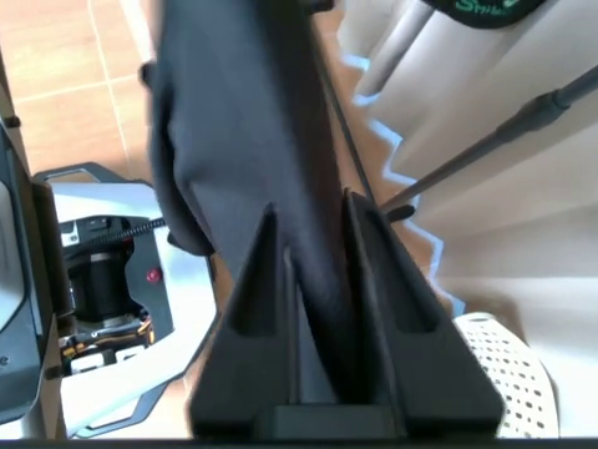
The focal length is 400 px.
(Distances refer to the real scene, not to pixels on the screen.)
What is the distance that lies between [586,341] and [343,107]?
891 millimetres

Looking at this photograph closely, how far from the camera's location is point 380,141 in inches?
50.77

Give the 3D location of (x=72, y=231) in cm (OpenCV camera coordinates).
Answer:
(-51.2, 1.6, 89.5)

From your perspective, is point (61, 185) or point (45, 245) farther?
point (61, 185)

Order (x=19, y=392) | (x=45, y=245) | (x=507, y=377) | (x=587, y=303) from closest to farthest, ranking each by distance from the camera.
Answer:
1. (x=19, y=392)
2. (x=45, y=245)
3. (x=587, y=303)
4. (x=507, y=377)

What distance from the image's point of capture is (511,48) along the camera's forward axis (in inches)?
29.20

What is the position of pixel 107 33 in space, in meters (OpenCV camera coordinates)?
(-0.579, -0.580, 1.194)

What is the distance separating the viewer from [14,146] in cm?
34.1

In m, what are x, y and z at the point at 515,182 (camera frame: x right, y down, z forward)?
(0.459, -0.089, 0.860)

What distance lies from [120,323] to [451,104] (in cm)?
93.1

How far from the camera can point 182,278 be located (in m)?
0.90

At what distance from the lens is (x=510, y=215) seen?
0.92 metres

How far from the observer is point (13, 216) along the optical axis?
32.7 centimetres

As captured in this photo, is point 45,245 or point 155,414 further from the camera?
point 155,414

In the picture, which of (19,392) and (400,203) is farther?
(400,203)

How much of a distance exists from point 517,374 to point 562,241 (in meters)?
0.39

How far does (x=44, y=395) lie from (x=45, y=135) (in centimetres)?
106.5

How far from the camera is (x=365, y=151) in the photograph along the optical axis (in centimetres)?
127.9

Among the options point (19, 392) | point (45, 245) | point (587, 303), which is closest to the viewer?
point (19, 392)

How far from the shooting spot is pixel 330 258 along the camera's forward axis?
0.359ft

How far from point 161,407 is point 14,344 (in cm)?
86.5

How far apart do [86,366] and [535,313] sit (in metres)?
0.99

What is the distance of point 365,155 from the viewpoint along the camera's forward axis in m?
1.28
